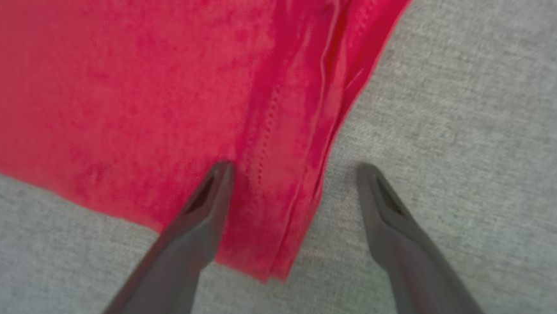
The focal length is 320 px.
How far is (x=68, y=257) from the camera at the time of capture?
116 mm

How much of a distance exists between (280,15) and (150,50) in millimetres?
40

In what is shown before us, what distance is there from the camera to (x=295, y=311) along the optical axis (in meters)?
0.109

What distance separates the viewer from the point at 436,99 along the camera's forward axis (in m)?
0.089

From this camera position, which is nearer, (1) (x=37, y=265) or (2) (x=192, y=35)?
(2) (x=192, y=35)

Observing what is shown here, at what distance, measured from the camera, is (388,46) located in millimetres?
88

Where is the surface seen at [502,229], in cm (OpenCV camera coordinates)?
(6.8, 2.2, 9.4)

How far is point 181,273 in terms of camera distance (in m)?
0.068

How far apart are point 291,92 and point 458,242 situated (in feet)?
0.225

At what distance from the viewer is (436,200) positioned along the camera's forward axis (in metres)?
0.095

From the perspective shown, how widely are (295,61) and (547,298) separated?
0.353ft

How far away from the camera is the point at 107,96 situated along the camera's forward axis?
0.319ft

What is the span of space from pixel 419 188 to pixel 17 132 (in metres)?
0.132

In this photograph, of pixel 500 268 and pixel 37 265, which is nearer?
pixel 500 268

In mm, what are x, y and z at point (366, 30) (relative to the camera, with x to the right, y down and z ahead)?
(24, -36, 86)

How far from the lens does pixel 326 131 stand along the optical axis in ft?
0.296

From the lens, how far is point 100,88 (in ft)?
0.318

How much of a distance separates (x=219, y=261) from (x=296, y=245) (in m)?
0.027

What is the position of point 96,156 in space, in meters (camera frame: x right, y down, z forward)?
(-0.059, 0.000, 0.102)

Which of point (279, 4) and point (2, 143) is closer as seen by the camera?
point (279, 4)

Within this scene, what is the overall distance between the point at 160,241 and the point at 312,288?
0.057 m
